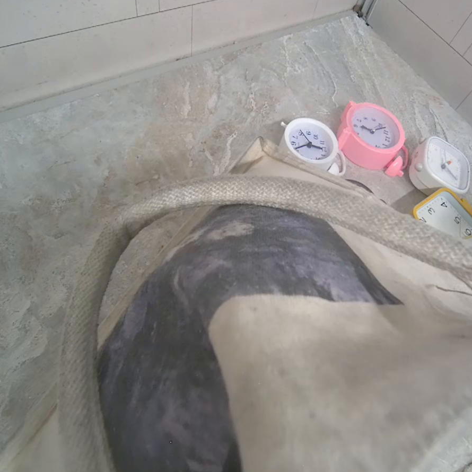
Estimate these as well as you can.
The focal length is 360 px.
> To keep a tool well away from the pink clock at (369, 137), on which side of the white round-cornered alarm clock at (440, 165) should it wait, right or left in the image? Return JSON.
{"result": "right"}
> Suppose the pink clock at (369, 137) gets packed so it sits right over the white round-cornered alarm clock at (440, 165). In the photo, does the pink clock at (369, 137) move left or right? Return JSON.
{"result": "right"}
